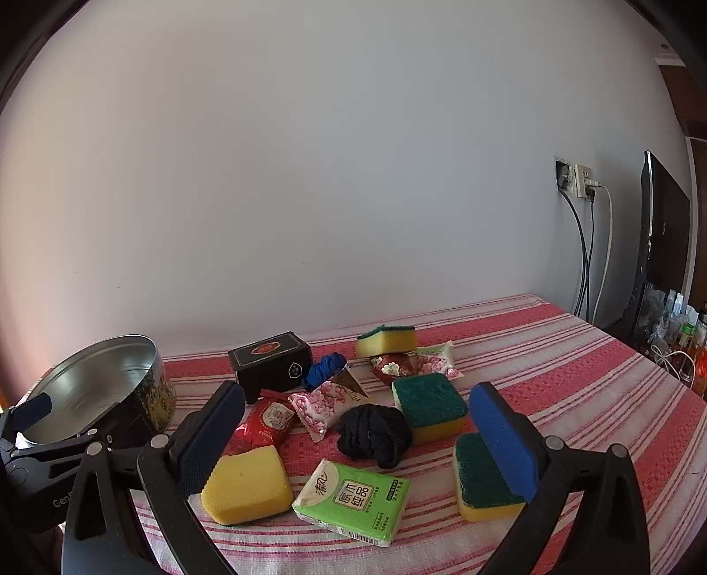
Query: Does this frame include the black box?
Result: Yes
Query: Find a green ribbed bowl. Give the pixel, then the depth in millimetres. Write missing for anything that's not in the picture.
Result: missing
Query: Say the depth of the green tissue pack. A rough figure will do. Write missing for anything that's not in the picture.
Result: 148 mm
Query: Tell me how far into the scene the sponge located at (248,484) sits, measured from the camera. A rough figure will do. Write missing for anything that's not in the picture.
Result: 163 mm
